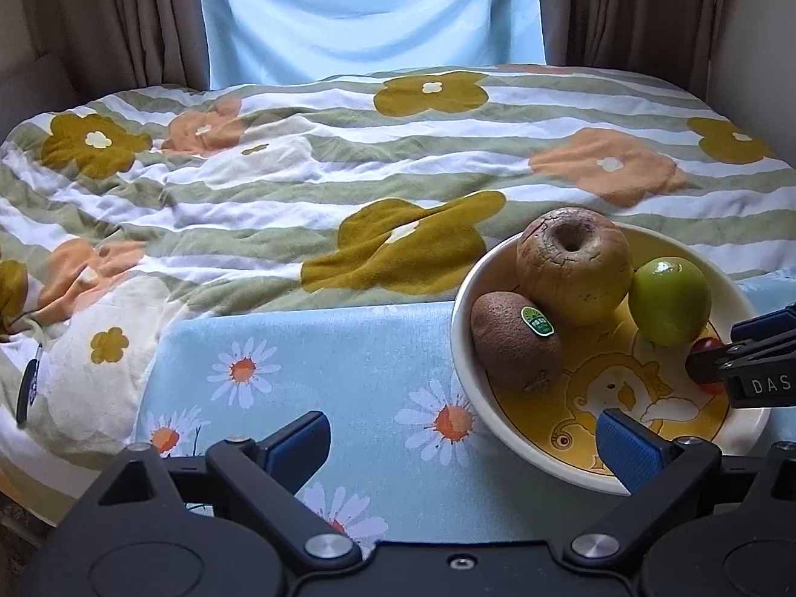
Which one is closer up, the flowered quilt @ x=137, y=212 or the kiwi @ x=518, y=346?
The kiwi
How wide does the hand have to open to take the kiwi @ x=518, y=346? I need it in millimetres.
44 mm
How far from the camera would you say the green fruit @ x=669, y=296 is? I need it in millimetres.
243 mm
